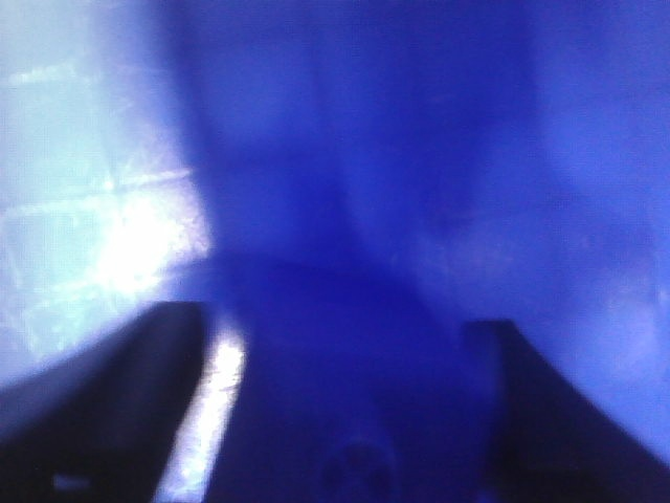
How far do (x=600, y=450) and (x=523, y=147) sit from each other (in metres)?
0.090

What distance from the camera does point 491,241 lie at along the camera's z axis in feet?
0.467

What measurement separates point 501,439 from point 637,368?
0.090 metres

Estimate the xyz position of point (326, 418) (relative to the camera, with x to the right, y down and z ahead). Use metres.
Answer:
(0.000, 0.031, 0.085)

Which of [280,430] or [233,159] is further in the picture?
[233,159]

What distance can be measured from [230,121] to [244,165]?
0.012 meters

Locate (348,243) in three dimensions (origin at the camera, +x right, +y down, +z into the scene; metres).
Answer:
(0.007, 0.004, 0.141)

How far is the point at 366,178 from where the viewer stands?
0.459 ft

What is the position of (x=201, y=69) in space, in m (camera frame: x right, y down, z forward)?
(-0.032, -0.042, 0.136)

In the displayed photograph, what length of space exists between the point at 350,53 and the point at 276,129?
28 millimetres

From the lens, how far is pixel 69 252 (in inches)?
5.37

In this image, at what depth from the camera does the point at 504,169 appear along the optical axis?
141mm

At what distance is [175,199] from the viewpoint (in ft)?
0.444

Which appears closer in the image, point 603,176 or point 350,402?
point 350,402

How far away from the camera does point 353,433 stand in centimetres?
8.2

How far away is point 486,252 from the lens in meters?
0.142

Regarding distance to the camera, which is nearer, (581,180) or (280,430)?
(280,430)

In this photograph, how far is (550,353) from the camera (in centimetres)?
14.4

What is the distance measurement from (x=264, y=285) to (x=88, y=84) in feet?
0.226

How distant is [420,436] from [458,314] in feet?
0.209

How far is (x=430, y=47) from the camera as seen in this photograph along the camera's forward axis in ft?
0.449
